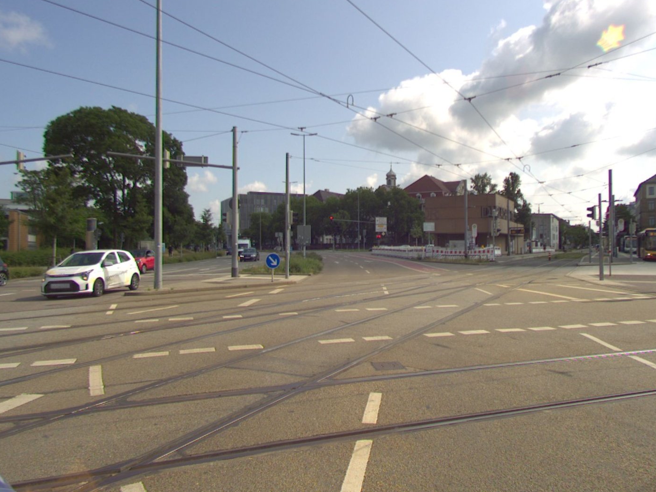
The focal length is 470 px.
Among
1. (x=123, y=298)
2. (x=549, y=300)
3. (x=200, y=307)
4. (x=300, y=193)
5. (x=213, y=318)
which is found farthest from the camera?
(x=300, y=193)

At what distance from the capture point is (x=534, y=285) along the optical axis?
18984 mm

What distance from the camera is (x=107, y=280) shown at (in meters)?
14.1

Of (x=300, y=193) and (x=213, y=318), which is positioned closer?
(x=213, y=318)

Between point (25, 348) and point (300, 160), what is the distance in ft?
74.8

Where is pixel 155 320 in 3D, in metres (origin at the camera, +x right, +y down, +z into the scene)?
(-3.42, 1.44, 9.59)

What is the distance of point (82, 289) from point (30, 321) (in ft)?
15.2

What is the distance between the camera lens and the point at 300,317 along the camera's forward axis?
10.1 metres

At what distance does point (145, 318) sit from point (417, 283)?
1258cm

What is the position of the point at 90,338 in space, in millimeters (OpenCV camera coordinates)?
(-3807, 1441, 7787)

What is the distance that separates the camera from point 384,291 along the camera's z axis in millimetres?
16117

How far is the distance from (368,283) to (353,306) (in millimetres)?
8715

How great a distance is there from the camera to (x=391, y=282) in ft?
68.8

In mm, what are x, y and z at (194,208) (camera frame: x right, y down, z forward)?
(-18994, -5281, 68408)

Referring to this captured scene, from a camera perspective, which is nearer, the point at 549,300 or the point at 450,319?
the point at 450,319

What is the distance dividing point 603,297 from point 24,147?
24481 mm

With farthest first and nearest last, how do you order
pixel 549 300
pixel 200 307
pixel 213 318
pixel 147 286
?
pixel 147 286, pixel 549 300, pixel 200 307, pixel 213 318

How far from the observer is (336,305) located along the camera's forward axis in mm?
12483

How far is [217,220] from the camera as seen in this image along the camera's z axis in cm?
6519

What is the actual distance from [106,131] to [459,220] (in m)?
45.4

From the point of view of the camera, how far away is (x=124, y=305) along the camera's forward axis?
41.1 feet

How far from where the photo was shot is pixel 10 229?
39.7 m
